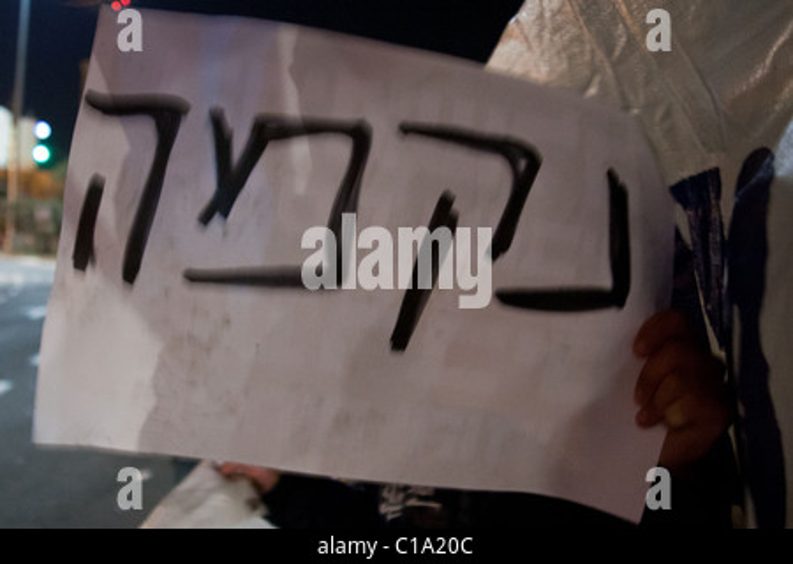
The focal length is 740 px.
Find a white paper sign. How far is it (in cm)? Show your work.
Location: (353, 344)
Edge pixels: (67, 207), (638, 323)
Size in pixels = sqrt((638 - 67)^2 + (323 - 207)^2) = 583 px
Physical size: about 46.0 cm
Depth = focal length * physical size / size in pixels = 740 * 46.0 / 583 = 58.4 cm
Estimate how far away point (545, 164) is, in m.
0.59
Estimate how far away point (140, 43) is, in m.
0.58
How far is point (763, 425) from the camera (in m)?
0.55
